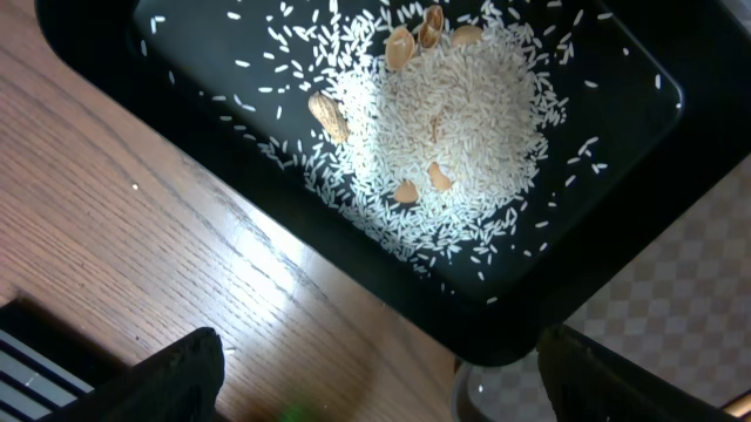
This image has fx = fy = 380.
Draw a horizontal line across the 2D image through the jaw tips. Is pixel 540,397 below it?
Yes.

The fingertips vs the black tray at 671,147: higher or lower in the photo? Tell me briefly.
The fingertips are lower in the photo.

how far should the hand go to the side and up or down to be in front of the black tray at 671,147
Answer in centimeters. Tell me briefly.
Roughly 15.4 cm to the right and 1.6 cm up.

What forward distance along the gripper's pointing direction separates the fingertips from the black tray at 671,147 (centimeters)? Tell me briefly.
The black tray at 671,147: 12.2 cm.

